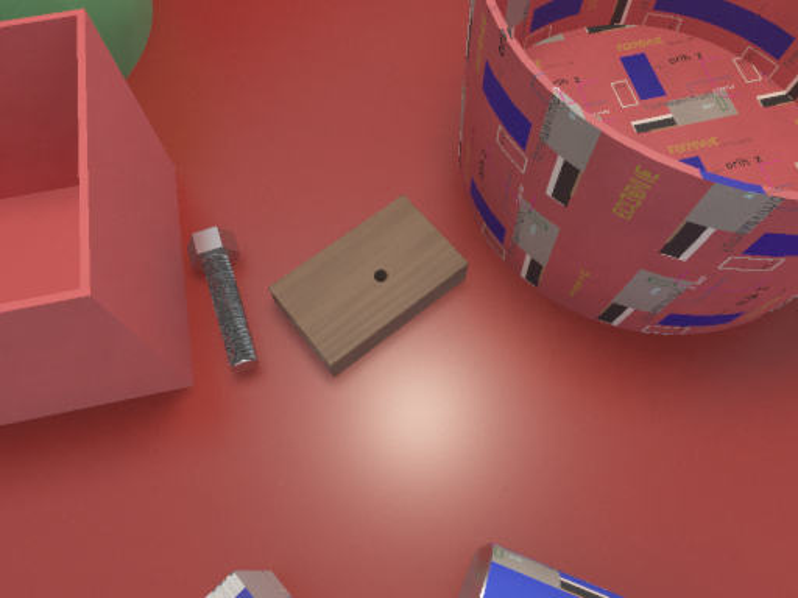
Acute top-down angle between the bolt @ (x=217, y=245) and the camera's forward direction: 19°
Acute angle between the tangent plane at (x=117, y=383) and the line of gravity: 0°
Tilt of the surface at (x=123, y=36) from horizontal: 80°
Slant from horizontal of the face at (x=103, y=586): 0°
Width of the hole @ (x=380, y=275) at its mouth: 0.8 cm
